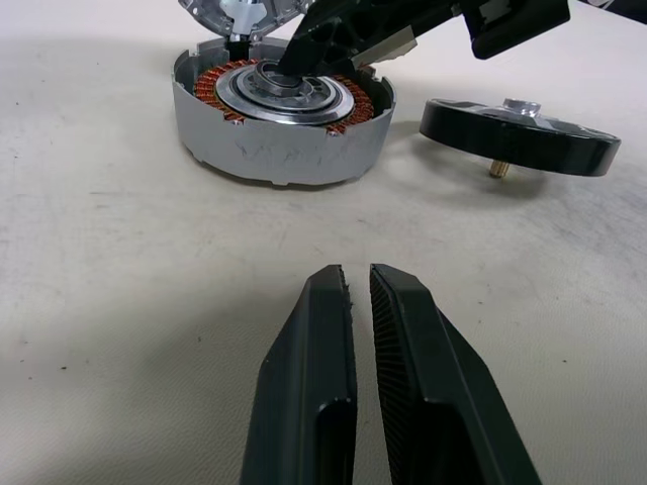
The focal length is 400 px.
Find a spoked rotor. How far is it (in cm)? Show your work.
Position in the image: (518, 137)
Edges: (429, 138), (617, 138)
Apparent size = 617 - 429 = 188 px
Real size ~ 7.6 cm
Distance = focal length * real size / apparent size = 400 * 7.6 / 188 = 16.2 cm
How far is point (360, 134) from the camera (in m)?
0.147
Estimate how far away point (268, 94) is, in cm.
16.1
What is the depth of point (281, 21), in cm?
20.0
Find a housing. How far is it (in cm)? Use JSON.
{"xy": [284, 111], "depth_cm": 15.6}
